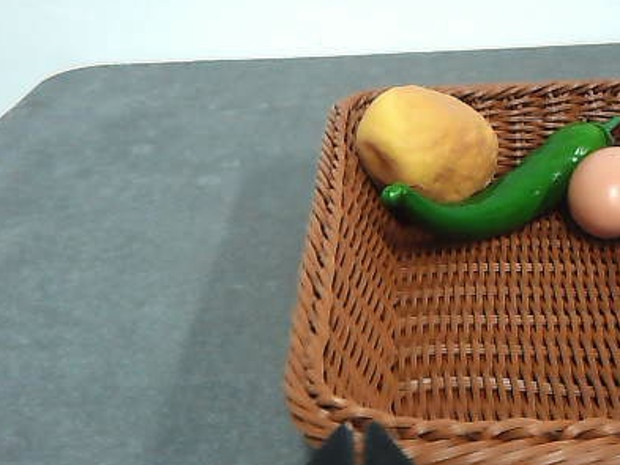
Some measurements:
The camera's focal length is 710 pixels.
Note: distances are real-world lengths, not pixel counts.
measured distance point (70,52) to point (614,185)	22 in
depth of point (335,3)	27 in
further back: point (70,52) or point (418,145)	point (70,52)
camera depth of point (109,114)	24 in
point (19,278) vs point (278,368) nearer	point (278,368)
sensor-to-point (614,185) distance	14 in
